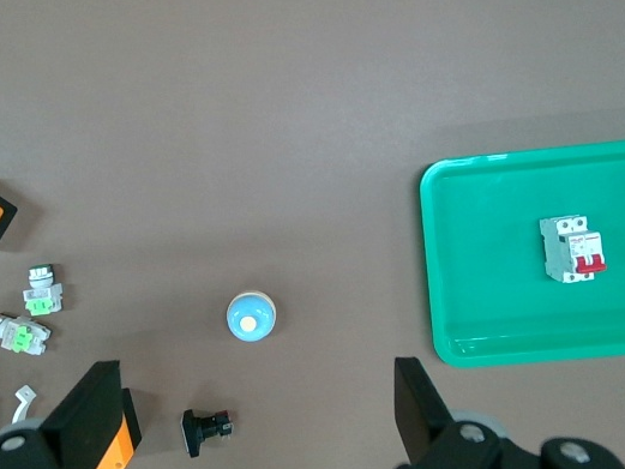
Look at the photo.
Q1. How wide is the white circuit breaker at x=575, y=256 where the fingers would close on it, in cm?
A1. 7 cm

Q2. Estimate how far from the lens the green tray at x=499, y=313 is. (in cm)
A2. 60 cm

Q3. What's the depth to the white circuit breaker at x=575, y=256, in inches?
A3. 21 in

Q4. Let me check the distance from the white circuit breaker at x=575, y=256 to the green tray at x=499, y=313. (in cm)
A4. 12 cm

